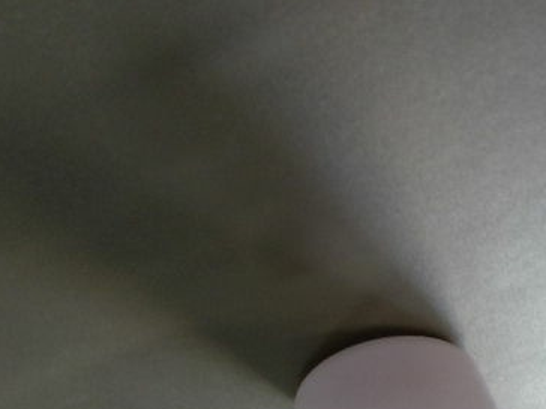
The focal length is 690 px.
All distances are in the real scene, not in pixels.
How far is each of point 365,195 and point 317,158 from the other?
0.053 feet

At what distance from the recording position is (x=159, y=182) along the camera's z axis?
0.148m

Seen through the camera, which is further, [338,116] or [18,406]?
[18,406]

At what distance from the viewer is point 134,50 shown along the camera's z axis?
12.7 centimetres

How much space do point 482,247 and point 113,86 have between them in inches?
3.77

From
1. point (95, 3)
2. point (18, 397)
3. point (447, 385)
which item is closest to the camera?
point (95, 3)

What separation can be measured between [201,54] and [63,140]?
1.31 inches

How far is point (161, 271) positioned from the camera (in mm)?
168

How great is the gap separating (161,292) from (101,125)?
2.05 inches

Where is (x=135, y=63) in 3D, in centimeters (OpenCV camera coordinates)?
(-2.4, -2.5, 12.8)

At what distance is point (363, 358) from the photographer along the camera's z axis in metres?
0.186

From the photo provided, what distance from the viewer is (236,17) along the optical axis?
0.403 feet

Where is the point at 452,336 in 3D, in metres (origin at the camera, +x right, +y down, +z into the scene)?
(0.052, 0.038, 0.196)

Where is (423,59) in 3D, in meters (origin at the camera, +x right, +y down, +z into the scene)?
(0.029, -0.028, 0.131)

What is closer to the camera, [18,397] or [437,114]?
[437,114]

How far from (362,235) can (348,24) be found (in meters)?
0.057

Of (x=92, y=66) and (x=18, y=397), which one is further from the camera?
(x=18, y=397)

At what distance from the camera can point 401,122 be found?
0.141 metres

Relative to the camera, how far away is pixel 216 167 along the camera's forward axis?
14.6 centimetres

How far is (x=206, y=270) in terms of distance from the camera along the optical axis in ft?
0.555

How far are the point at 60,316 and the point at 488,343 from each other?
0.119 metres

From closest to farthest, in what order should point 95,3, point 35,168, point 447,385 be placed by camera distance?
point 95,3
point 35,168
point 447,385

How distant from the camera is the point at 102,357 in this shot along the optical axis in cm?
19.1
